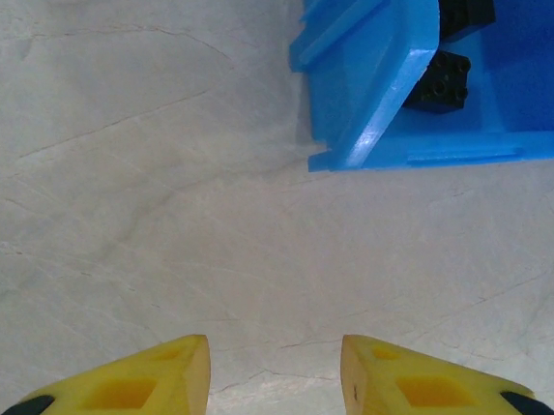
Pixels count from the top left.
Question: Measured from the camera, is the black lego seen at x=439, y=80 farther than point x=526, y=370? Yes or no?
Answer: No.

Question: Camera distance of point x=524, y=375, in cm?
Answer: 28.7 cm.

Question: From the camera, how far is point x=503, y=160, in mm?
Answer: 210 mm.

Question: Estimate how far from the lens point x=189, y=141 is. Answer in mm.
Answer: 206 mm.

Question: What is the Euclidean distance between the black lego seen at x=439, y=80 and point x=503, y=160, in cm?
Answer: 5.9 cm.

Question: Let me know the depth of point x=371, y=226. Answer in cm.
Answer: 24.2 cm.

